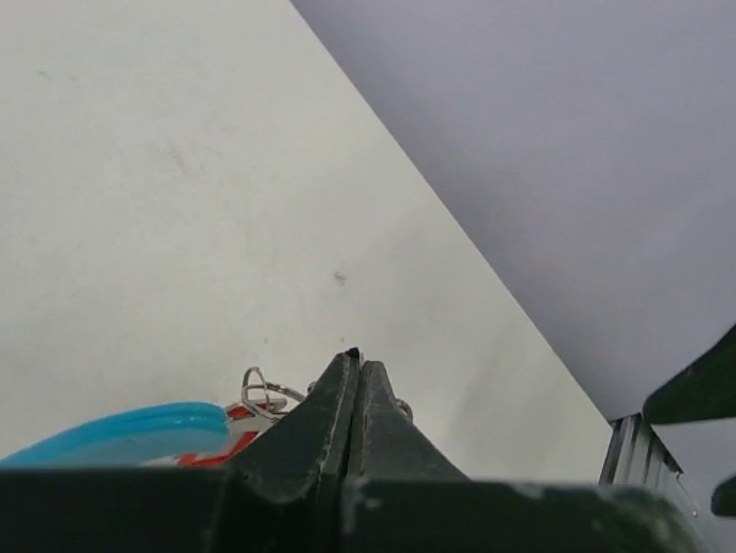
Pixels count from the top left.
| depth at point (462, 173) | 0.61 m |
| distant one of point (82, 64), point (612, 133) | point (612, 133) |
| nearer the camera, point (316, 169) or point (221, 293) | point (221, 293) |
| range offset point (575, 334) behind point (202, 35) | 0.16 m |
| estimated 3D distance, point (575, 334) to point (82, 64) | 0.53 m |
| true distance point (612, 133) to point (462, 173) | 0.15 m |
